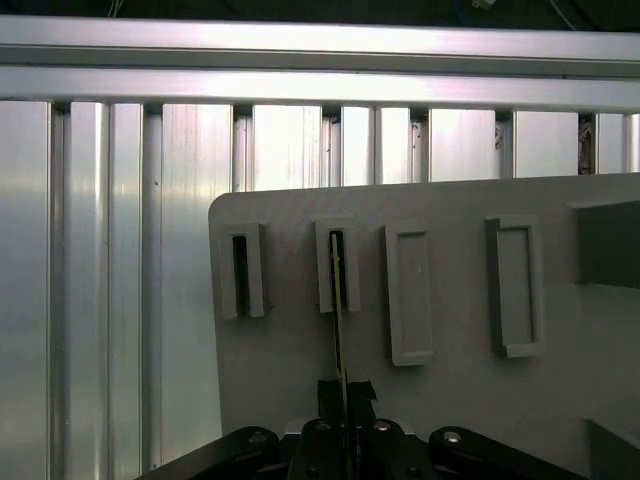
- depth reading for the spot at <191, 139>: 17.6 centimeters
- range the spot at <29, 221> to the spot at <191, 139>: 8.0 centimeters
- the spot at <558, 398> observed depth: 17.3 centimeters
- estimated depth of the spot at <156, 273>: 17.7 centimeters
